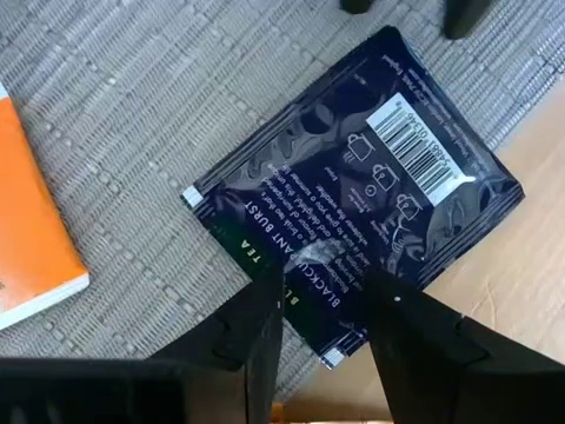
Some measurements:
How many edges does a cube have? Twelve edges
Tell me if point 265,266 is beyond 6 centimetres from the camera. Reply YES or NO. YES
What's the distance from my viewpoint to point 292,40? Report lengths in centimetres. Round it. 11 centimetres
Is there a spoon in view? No, there is no spoon in view.
Let me know the depth of point 33,93. Report lengths in centimetres. Round it. 10 centimetres
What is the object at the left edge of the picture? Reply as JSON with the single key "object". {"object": "orange item with a white edge, partly out of view"}
How far does the dark purple sachet at 360,240 lie from the point of view of this shot? Report lengths in centimetres. Round it. 10 centimetres
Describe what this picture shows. A dark tea sachet with a barcode lies on a grey woven mat, with black gripper fingers reaching in from the bottom and part of an orange and white object at the left.
